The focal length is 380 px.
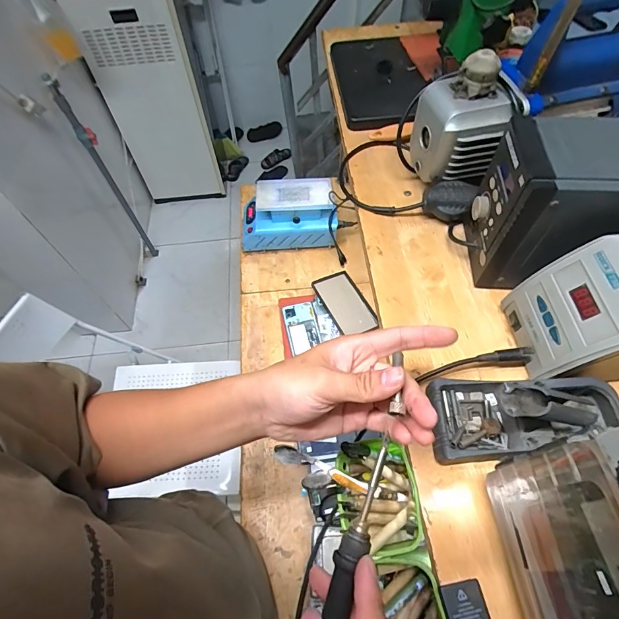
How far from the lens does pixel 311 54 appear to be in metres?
1.294

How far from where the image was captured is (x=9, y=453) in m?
0.242

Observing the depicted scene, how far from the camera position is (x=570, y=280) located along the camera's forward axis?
0.366 meters

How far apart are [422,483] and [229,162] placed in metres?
2.060

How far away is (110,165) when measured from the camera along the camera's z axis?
5.582 ft

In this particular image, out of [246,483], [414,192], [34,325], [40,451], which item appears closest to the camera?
[40,451]

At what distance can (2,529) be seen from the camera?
7.97 inches

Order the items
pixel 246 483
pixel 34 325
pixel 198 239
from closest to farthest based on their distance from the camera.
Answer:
pixel 246 483
pixel 34 325
pixel 198 239

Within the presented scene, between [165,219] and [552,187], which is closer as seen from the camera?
[552,187]

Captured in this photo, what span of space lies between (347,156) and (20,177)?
4.526 feet

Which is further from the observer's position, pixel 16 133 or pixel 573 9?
pixel 16 133

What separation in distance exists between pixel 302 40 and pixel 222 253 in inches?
38.00

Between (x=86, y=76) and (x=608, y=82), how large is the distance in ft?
4.869

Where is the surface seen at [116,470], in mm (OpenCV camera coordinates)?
(-184, 154, 362)

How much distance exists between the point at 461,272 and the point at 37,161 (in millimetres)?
1452

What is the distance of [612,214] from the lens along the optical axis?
35.0 cm

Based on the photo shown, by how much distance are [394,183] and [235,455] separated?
2.425 ft

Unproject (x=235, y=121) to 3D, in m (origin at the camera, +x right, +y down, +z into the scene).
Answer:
(-0.431, -1.100, 2.222)

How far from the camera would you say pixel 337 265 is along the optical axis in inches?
38.35

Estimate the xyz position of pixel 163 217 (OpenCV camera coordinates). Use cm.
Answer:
(-74.1, -46.9, 193.2)

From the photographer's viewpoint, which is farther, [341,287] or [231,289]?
[231,289]

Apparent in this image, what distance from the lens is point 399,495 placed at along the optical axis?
0.426 metres

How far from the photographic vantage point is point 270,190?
3.065 ft
